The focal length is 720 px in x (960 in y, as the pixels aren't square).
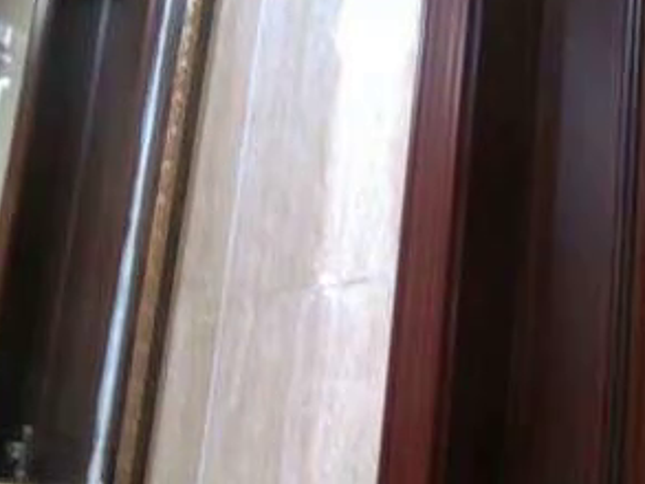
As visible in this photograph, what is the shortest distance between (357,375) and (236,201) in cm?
36.1

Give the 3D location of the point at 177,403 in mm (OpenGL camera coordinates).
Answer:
(-191, -164, -975)

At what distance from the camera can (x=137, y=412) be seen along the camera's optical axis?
0.913 meters

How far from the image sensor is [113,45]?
1812mm

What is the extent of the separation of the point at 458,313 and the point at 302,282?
0.263m

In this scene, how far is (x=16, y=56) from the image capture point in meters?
2.099

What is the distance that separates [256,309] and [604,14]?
508 millimetres

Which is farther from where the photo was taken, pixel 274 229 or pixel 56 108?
pixel 56 108

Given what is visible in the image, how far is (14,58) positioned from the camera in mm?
2111

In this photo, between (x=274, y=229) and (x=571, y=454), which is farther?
(x=274, y=229)

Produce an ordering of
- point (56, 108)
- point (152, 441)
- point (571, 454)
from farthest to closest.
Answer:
point (56, 108), point (152, 441), point (571, 454)

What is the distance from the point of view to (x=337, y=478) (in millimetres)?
768

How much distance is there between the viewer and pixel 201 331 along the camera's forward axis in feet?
3.342

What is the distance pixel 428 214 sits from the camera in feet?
2.370

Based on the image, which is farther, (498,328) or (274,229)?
(274,229)

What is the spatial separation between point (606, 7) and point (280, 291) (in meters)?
0.464

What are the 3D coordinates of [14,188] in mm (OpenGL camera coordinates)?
(-734, 91, -1835)

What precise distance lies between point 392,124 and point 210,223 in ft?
1.085

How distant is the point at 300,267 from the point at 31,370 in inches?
43.30

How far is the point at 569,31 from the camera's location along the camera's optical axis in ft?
2.569

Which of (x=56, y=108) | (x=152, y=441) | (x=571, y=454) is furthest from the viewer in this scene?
(x=56, y=108)

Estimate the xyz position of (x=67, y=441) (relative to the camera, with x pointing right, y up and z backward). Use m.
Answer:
(-0.529, -0.316, -1.543)

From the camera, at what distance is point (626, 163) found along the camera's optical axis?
2.261 feet
